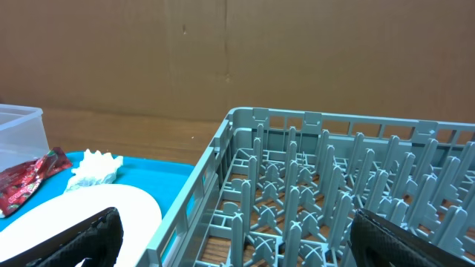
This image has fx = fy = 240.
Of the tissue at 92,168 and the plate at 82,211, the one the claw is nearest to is the plate.
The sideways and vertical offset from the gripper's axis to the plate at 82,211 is 8.5 inches to the left and 6.6 inches down.
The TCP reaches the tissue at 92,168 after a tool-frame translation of 9.4 inches to the left, 5.8 inches down and 10.3 inches forward.
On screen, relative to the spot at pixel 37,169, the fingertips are lower.
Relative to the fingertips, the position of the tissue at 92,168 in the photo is higher.
